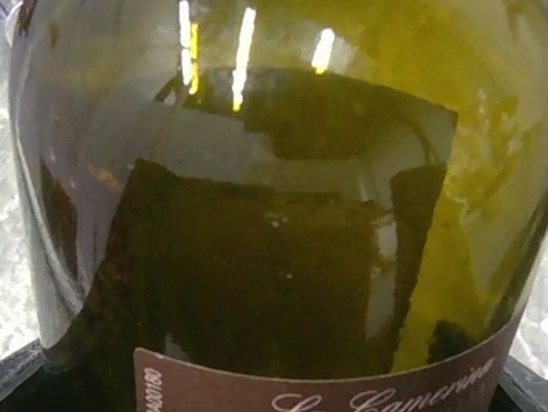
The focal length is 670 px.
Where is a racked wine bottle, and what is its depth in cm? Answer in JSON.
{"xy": [298, 77], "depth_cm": 6.2}
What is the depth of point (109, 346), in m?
0.075
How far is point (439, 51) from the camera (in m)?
0.066
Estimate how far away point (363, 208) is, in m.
0.065
